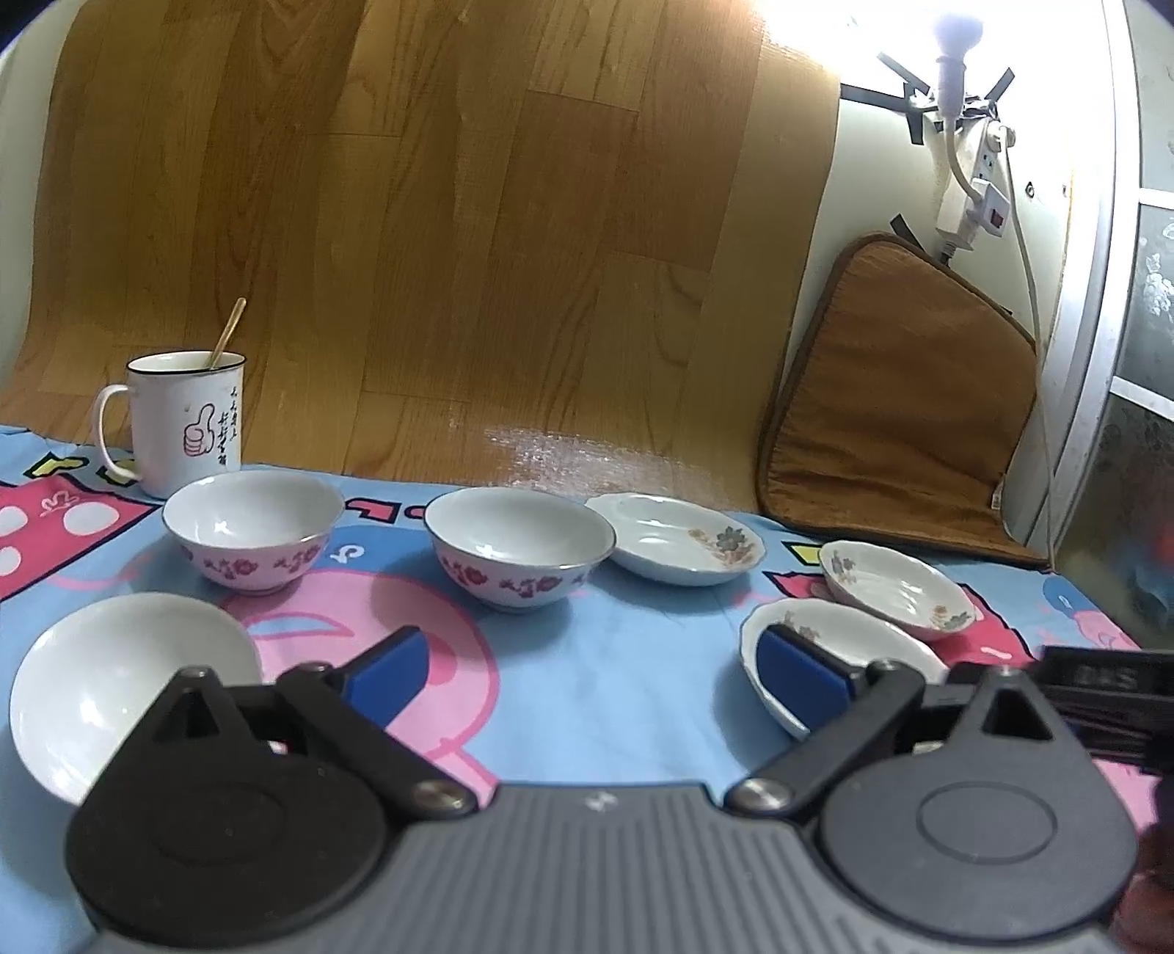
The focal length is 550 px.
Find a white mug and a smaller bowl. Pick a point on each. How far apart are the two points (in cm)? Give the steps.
White mug: at (185, 409), depth ≈ 25.9 cm
Smaller bowl: at (527, 544), depth ≈ 28.9 cm
Difference across the image ≈ 23.0 cm
Depth difference = 28.9 − 25.9 = 3.0 cm
Distance = √(difference across the image² + depth difference²) = √(23.0² + 3.0²) = 23.2 cm
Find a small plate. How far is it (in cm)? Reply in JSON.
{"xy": [882, 581], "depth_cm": 35.4}
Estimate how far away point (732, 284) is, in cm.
43.2
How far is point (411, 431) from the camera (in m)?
0.41
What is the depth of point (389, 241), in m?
0.37
